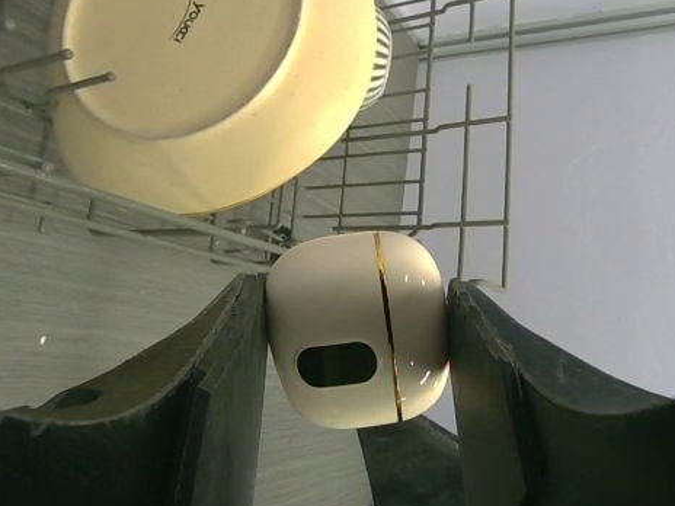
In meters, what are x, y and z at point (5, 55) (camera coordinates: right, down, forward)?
(-0.201, -0.120, 0.350)

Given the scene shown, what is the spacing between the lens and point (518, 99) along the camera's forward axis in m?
0.85

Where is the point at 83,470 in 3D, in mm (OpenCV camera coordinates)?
(-23, 19, 53)

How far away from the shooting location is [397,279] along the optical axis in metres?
0.13

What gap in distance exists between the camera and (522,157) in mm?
826

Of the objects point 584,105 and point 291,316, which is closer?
point 291,316

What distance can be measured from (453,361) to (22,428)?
10.0cm

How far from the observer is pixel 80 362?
0.40 meters

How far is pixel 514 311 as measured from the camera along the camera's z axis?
2.563 feet

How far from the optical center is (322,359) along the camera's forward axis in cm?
13.7

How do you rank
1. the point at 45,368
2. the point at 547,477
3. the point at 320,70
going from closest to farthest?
the point at 547,477 < the point at 320,70 < the point at 45,368

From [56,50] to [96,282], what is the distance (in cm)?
16.8

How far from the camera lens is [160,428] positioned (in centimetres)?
6.8

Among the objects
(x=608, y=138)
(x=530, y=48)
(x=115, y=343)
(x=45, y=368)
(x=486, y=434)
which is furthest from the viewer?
(x=530, y=48)

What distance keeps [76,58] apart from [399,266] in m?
0.25

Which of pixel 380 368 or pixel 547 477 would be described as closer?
pixel 547 477

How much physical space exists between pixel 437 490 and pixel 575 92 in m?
0.76

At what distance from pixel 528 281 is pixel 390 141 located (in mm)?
277

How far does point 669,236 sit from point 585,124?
19.9cm

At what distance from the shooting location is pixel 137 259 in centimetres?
44.3

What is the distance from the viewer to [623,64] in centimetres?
78.9

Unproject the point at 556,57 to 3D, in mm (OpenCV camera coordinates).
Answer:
(335, -299, 840)

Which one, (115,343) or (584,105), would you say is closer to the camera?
(115,343)
